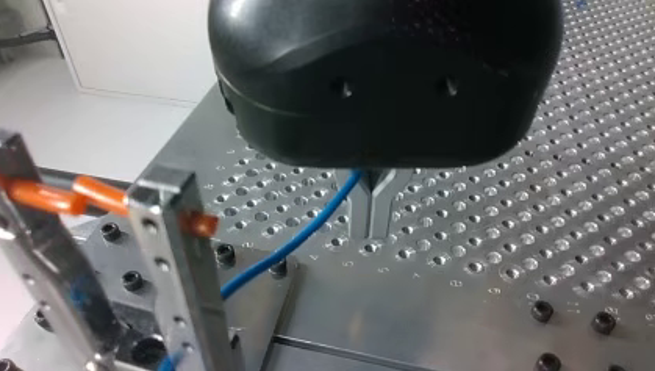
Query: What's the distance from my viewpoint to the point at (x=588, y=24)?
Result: 538 millimeters or so.
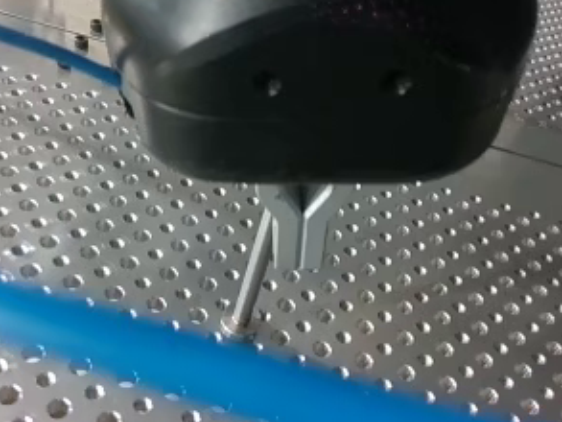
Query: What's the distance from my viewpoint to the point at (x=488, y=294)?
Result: 324 millimeters or so.
